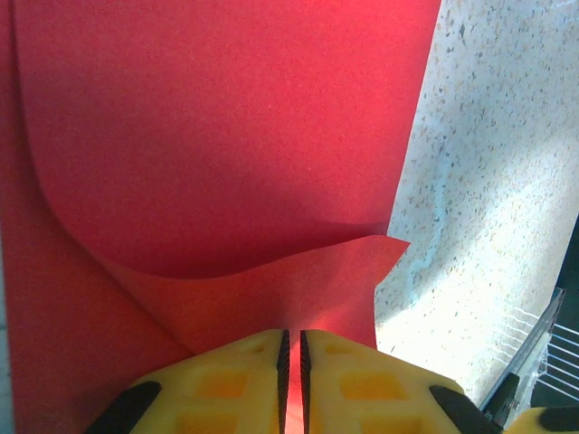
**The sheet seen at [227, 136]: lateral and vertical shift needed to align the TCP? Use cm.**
left: 1.3 cm, up: 5.7 cm

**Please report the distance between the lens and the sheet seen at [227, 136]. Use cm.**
6.5 cm

